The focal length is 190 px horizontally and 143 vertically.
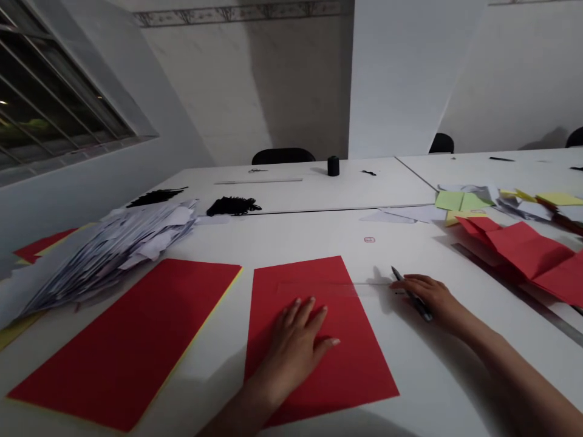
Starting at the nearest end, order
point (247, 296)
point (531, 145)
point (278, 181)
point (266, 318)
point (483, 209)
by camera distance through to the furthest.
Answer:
point (266, 318) < point (247, 296) < point (483, 209) < point (278, 181) < point (531, 145)

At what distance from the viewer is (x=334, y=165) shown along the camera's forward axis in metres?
0.838

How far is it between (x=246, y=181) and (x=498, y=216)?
97.0 centimetres

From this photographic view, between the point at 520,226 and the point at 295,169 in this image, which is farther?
the point at 295,169

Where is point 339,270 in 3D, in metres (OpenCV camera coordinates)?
(0.112, 0.158, 0.431)

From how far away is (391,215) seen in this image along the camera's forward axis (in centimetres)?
57.0

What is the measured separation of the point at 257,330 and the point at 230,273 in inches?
6.70

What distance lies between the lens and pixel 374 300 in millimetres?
358

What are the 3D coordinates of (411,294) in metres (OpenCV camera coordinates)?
(0.212, 0.180, 0.311)

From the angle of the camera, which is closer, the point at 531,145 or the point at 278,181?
the point at 278,181

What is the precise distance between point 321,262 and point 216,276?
9.77 inches

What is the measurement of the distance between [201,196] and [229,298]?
58.9 cm

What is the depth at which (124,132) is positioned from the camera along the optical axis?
1414 millimetres

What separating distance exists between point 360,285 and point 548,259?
0.418 meters

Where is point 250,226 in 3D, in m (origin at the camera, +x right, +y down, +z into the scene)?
(-0.119, 0.032, 0.616)

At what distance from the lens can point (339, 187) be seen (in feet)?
2.494

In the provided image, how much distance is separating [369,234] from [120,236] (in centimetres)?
62.5

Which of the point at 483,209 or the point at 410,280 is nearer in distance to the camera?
the point at 410,280

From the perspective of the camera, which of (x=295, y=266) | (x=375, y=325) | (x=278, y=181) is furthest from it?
(x=278, y=181)

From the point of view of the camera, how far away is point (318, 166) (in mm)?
989

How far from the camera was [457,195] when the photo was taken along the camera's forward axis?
59.2 cm

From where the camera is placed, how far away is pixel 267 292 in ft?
1.357

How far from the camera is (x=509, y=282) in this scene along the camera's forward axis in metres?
0.332
